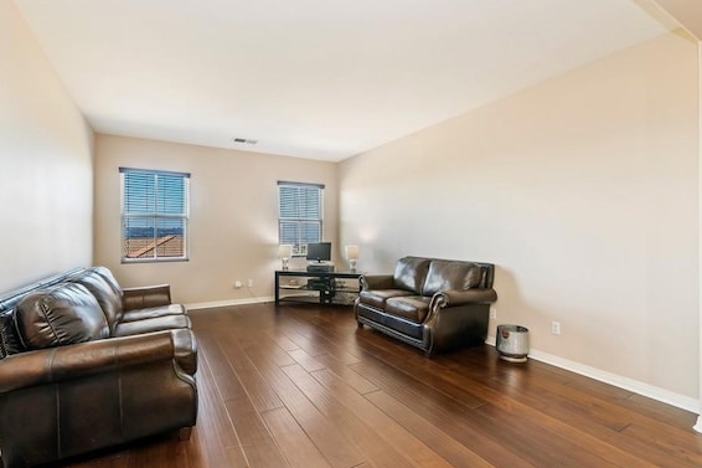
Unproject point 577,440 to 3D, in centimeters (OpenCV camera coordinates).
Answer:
(135, 123, 204)

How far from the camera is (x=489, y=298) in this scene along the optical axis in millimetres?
3635

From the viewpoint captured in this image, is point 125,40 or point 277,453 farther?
point 125,40

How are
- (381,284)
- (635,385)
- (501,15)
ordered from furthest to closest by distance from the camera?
1. (381,284)
2. (635,385)
3. (501,15)

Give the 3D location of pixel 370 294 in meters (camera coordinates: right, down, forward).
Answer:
(0.23, 0.76, 4.17)

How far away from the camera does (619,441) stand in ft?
6.68

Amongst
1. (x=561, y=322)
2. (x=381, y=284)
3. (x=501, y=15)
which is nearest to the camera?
(x=501, y=15)

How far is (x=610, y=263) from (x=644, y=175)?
74 cm

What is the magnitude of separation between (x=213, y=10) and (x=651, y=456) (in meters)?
3.72

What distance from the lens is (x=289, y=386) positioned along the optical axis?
2.66 metres

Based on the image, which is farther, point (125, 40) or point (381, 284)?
point (381, 284)

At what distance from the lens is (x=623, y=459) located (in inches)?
73.7

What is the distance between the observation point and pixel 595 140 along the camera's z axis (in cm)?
295

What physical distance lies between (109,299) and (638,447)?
3.95 metres

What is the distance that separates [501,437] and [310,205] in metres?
5.16

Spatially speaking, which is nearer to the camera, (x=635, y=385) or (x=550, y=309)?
(x=635, y=385)

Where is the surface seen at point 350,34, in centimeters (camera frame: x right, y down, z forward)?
(-1, -146, 242)

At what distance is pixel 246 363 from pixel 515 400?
2309 mm

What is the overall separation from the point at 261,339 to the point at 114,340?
2150 mm

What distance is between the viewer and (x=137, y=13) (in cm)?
212

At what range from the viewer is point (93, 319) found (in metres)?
2.14

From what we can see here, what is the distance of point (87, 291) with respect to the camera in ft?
8.07

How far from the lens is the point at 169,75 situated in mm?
2961
